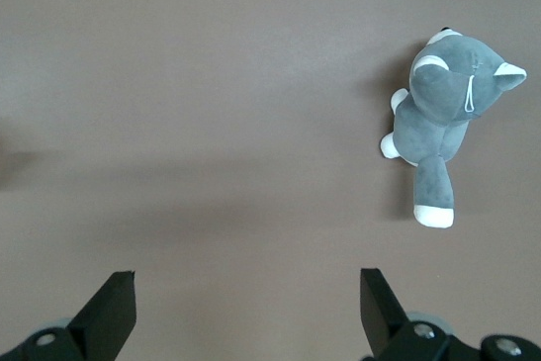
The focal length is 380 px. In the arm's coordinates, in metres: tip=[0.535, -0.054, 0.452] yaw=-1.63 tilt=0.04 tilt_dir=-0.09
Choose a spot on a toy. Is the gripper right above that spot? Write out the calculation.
Toy: at (459, 76)
Going straight down, the gripper lands at: (263, 151)
Offset right in the image ≈ 0.243 m
Offset up in the image ≈ 0.107 m
Image right, in the arm's axes = (cos(yaw), sin(yaw)) = (cos(-1.63), sin(-1.63)) = (-0.059, -0.998)
Image up, in the arm's axes = (-sin(yaw), cos(yaw)) = (0.998, -0.059)
Move = offset right * image right + offset up * image up = 0.243 * (-0.059, -0.998) + 0.107 * (0.998, -0.059) = (0.092, -0.249) m
New position = tip + move = (0.535, -0.054) + (0.092, -0.249) = (0.627, -0.303) m
Length of the move = sqrt(0.092^2 + (-0.249)^2) = 0.265 m
Lined up (within 0.02 m)? 0.265 >= 0.02, so no
